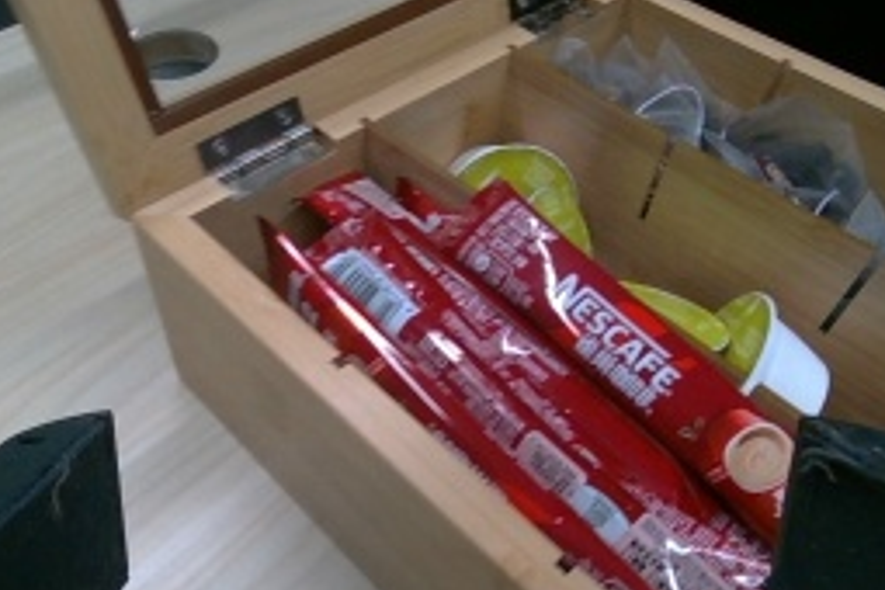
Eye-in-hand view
Which way along the image's horizontal axis does the hinge at 272,140 need to go to meet the wooden tea box at 428,81? Reply with left or right.
Answer:
Right.
Would a 4 centimetres gap between the fingers be too small for the hinge at 272,140?
Answer:
Nope.
